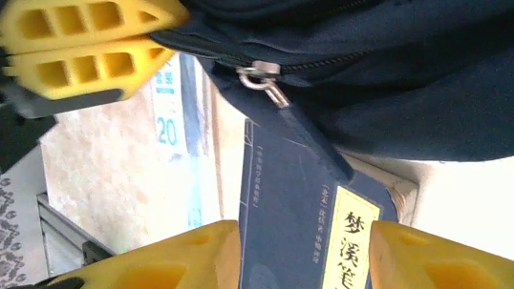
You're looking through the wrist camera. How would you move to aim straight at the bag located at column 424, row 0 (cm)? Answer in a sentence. Before approaching the bag located at column 424, row 0, the arm must first move 4.2 cm to the right and 4.6 cm up.
